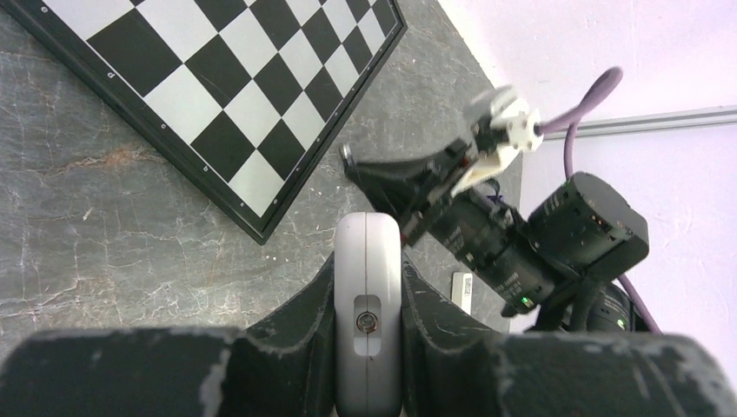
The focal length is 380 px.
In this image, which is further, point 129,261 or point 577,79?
point 577,79

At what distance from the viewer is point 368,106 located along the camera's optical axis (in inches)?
16.36

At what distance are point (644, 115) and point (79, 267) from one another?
1001 mm

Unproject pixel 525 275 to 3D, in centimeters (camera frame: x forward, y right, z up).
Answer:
(29.6, 11.9, -5.2)

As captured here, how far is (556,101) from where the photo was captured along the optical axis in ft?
2.67

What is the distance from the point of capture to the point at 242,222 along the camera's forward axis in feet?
0.87

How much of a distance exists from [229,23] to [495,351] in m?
0.28

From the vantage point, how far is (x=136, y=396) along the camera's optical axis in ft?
0.10

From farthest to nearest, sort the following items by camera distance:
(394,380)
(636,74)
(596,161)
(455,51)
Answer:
(596,161) > (636,74) > (455,51) > (394,380)

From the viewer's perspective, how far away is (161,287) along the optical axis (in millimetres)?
240

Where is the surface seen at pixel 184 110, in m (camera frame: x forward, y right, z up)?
(0.231, -0.117, 0.061)

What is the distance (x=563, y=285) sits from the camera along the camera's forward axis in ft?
0.94

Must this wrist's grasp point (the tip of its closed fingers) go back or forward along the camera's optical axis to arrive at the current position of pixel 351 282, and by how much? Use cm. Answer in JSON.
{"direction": "back", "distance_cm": 5.8}

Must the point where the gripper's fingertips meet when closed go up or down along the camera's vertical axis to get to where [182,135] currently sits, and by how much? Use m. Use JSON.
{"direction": "up", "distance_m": 0.064}

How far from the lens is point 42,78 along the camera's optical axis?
19.2 cm

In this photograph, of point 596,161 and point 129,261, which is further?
point 596,161

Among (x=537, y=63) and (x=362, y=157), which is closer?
(x=362, y=157)

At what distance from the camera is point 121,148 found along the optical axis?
22.1 centimetres

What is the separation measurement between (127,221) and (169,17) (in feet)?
0.41

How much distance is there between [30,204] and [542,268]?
32.9 centimetres

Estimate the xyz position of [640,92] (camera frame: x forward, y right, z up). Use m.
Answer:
(0.746, 0.535, 0.235)

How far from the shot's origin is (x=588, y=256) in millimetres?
264

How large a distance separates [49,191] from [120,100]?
60mm

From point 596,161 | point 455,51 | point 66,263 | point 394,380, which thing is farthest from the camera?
point 596,161

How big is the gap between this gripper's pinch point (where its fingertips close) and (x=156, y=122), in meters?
0.16

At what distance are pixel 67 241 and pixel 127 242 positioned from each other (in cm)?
2.9

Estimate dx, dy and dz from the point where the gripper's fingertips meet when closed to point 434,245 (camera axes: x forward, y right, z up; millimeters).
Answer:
(397, 88, -33)
